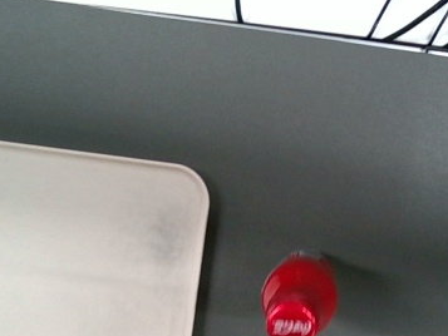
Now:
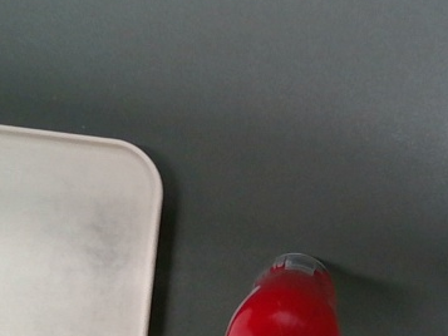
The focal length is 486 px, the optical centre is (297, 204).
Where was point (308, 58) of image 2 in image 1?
[316, 106]
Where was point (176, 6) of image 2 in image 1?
[221, 69]
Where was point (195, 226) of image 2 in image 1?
[232, 228]
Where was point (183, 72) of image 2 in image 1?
[225, 115]
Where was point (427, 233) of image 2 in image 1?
[403, 234]
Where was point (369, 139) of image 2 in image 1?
[360, 165]
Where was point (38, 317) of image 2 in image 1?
[113, 296]
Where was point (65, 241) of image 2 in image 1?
[135, 238]
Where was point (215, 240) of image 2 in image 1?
[246, 238]
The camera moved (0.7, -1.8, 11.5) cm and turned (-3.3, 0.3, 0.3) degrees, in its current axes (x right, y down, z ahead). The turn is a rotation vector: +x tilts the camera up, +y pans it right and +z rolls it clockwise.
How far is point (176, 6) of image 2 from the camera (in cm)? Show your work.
Same point in image 1: (221, 69)
Lens distortion: small
Corrected for the turn = (221, 69) rotated by (3.3, -0.3, -0.3) degrees = (216, 39)
Disparity in x = 216 - 176 = 40 px
Pixels from centre = 216 - 297 = -81 px
Depth = (focal length * move right - pixels from centre * move ahead) / disparity = (486 * 0.7 - (-81) * 11.5) / 40 = (340.2 - (-931.5)) / 40 = 1271.7 / 40 = 31.8 cm
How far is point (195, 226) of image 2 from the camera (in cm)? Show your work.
Same point in image 1: (232, 228)
Lens distortion: small
Corrected for the turn = (232, 228) rotated by (3.3, -0.3, -0.3) degrees = (230, 200)
Disparity in x = 230 - 195 = 35 px
Pixels from centre = 230 - 297 = -67 px
Depth = (focal length * move right - pixels from centre * move ahead) / disparity = (486 * 0.7 - (-67) * 11.5) / 35 = (340.2 - (-770.5)) / 35 = 1110.7 / 35 = 31.7 cm
